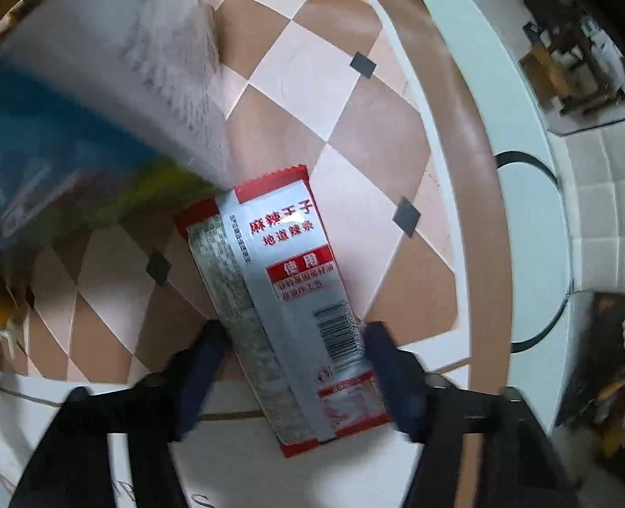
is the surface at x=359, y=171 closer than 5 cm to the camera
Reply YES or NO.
NO
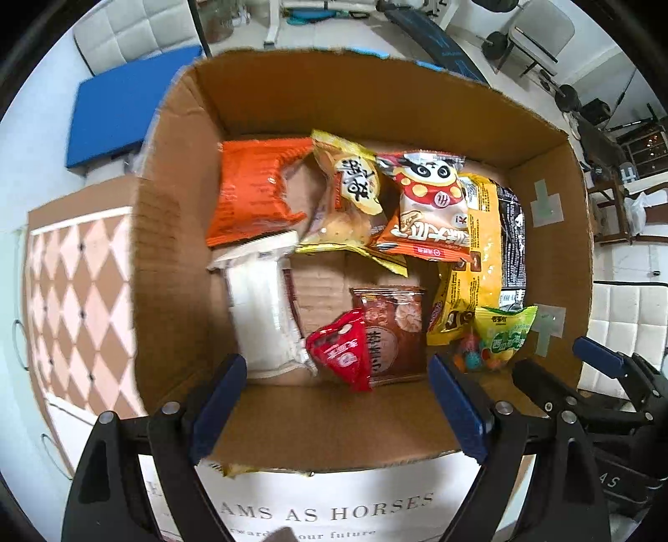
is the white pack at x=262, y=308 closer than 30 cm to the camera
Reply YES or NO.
YES
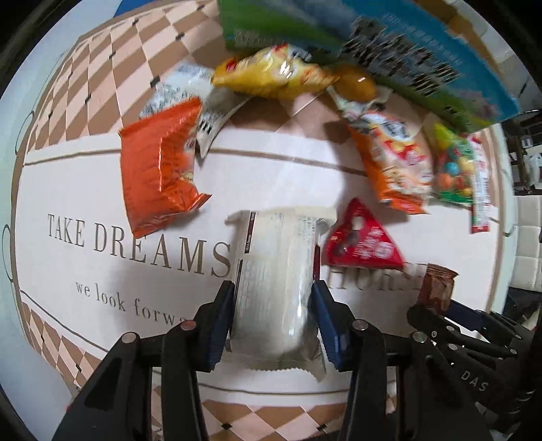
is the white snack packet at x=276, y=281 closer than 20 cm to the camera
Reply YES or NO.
YES
